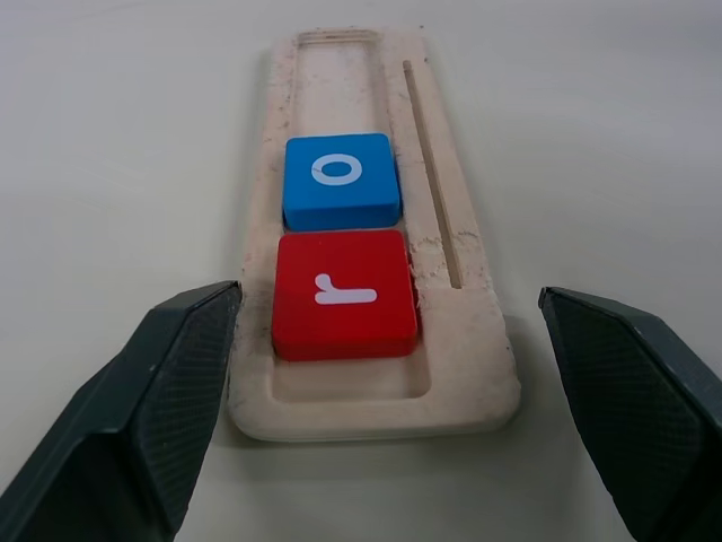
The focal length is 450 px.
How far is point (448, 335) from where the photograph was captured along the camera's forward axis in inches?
3.81

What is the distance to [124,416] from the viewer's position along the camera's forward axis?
2.21 inches

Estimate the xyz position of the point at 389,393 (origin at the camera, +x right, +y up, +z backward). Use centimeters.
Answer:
(0.5, -2.5, -9.2)

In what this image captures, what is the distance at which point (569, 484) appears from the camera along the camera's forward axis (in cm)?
8.7

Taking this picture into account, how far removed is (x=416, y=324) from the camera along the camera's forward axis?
98mm

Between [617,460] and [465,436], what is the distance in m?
0.030

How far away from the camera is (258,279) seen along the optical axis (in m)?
0.107

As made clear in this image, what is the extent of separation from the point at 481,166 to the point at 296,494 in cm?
11.1

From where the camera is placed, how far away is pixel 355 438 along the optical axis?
88mm

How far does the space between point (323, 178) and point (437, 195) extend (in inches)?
1.28

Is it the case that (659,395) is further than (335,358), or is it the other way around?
(335,358)

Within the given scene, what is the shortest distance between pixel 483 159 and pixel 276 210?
0.235 feet

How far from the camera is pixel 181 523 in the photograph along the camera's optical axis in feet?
0.222

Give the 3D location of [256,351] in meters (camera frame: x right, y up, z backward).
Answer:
(-0.023, -0.017, -0.096)

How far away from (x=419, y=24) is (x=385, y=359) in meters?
0.169

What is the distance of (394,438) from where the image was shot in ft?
0.310

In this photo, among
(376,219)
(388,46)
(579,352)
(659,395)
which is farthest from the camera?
(388,46)

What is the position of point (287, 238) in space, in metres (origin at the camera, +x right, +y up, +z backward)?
(-0.018, 0.008, -0.108)

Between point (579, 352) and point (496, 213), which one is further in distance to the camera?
point (496, 213)

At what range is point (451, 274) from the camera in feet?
0.362

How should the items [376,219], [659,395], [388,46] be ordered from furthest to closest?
[388,46] → [376,219] → [659,395]

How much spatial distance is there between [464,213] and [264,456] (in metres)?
0.078
